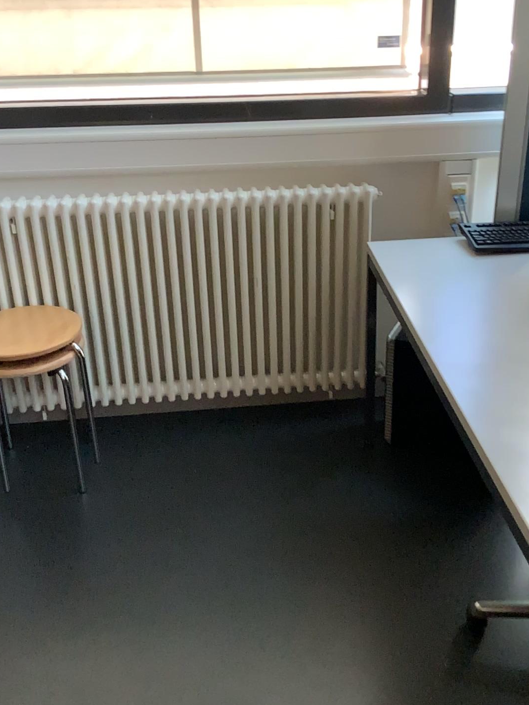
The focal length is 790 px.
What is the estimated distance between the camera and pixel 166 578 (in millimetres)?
2192

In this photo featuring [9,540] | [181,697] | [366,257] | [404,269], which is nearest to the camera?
[181,697]

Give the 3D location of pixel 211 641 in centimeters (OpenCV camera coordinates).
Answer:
(-13, 70, 199)

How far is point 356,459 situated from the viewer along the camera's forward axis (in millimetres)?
2657

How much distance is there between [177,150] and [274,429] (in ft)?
3.36

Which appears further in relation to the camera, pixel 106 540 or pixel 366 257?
pixel 366 257

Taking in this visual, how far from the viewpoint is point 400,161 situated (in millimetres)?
2561

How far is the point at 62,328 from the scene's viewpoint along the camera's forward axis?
2492 millimetres

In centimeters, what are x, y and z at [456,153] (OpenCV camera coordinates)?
(64, -66, 256)

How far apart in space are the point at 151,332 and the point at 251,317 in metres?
0.35

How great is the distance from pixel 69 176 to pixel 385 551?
4.95 feet

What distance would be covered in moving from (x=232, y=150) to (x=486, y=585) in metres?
1.49

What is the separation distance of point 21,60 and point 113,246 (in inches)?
27.0

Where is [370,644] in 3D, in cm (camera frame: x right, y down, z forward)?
(26, 70, 196)

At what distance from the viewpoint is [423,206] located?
267cm

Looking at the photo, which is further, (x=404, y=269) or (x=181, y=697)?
(x=404, y=269)

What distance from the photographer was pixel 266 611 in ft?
6.79

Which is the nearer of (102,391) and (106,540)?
(106,540)

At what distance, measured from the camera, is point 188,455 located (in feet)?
8.90

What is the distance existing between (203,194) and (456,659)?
1545 mm

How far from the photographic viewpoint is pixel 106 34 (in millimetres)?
2552

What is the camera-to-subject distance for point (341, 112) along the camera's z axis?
2.50 metres

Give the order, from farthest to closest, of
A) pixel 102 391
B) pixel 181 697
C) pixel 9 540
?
pixel 102 391 > pixel 9 540 > pixel 181 697
